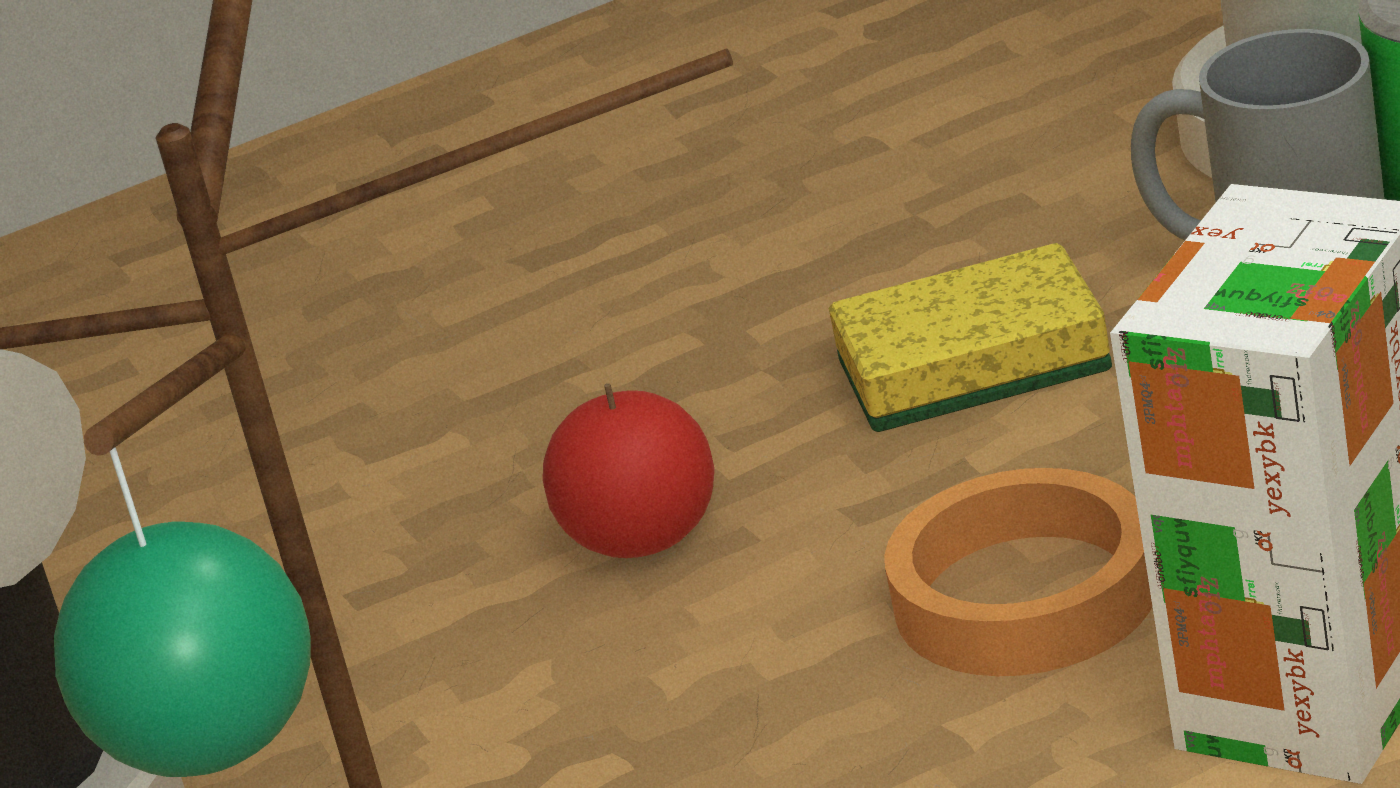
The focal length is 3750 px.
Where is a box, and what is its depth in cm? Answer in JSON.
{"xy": [1273, 477], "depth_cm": 118.0}
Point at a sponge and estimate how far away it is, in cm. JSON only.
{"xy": [969, 337], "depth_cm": 147.0}
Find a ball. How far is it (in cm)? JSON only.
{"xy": [182, 649], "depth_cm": 94.8}
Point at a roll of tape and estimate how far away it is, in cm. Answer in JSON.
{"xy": [1027, 624], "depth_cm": 130.8}
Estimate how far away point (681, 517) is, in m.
1.406
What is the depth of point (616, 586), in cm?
141.7
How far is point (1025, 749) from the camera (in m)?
1.283
